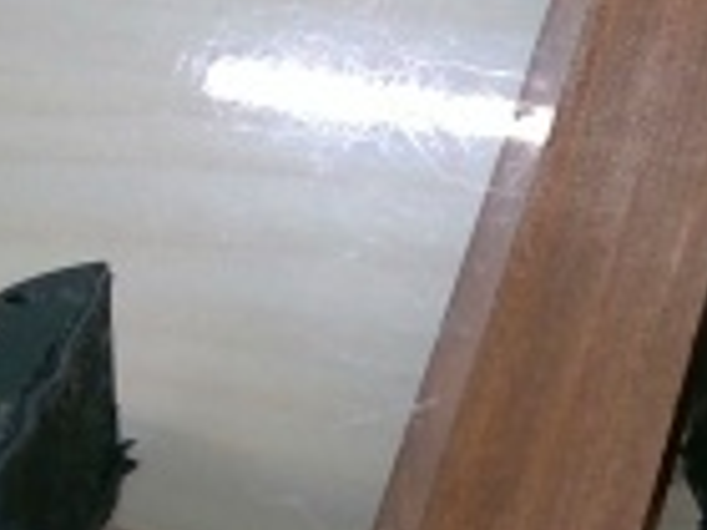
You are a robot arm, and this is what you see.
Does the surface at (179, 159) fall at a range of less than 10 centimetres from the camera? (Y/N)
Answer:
N
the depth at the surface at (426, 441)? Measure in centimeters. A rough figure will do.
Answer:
14 centimetres
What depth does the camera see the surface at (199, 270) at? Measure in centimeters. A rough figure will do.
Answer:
17 centimetres
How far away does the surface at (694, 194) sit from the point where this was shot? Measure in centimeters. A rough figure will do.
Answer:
9 centimetres
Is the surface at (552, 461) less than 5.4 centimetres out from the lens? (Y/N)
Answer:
N
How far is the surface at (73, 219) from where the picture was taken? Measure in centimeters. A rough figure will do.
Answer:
19 centimetres
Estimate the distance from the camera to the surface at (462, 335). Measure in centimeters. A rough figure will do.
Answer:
15 centimetres
